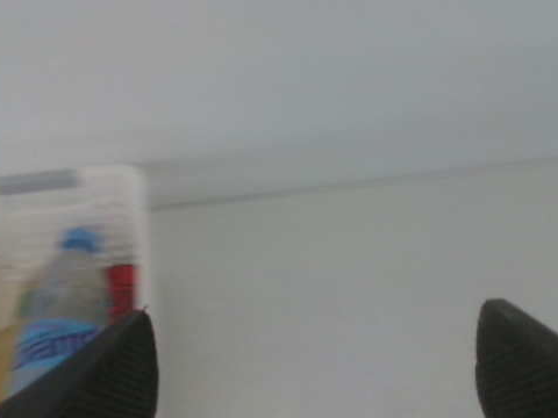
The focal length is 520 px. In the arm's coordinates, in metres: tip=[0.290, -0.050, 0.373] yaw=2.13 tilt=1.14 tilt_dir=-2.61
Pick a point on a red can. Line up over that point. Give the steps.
Red can: at (122, 292)
Where the gripper would land: below the picture
Offset right in the picture ≈ -0.167 m
Offset up in the picture ≈ 0.242 m
Picture right, in the arm's axes = (cos(yaw), sin(yaw)) = (cos(2.13), sin(2.13)) = (-0.531, 0.848)
Picture up, in the arm's axes = (-sin(yaw), cos(yaw)) = (-0.848, -0.531)
Move = offset right × picture right + offset up × picture up = -0.167 × (-0.531, 0.848) + 0.242 × (-0.848, -0.531) = (-0.117, -0.270) m
Target = tip + move = (0.290, -0.050) + (-0.117, -0.270) = (0.173, -0.320) m
Distance to move = √((-0.117)² + (-0.270)²) = 0.294 m
Lined up before the move (within 0.02 m)? 0.294 ≥ 0.02, so no
